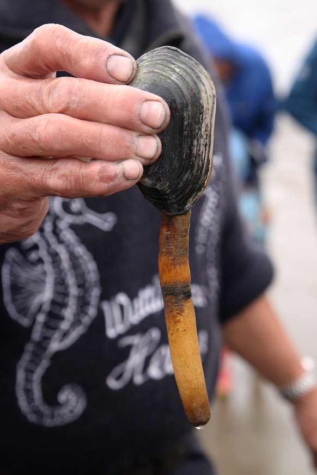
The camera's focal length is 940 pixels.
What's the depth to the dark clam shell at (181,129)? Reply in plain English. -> Relative to the camera, the dark clam shell at (181,129) sits at a depth of 53.0 centimeters.
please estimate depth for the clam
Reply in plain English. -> Looking through the camera, the clam is about 53.8 centimeters away.
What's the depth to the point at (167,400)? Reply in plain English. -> From the viewpoint of this photo, the point at (167,400) is 71.6 centimeters away.
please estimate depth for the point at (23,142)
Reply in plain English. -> The estimated depth of the point at (23,142) from the camera is 52.8 centimeters.
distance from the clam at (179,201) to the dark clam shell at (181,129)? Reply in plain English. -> Going straight from the clam at (179,201) to the dark clam shell at (181,129) covers 4.1 centimeters.
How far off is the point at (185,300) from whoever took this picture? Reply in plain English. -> The range from the camera to the point at (185,300) is 54.3 centimeters.
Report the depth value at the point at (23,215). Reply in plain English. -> The point at (23,215) is at a depth of 55.6 centimeters.
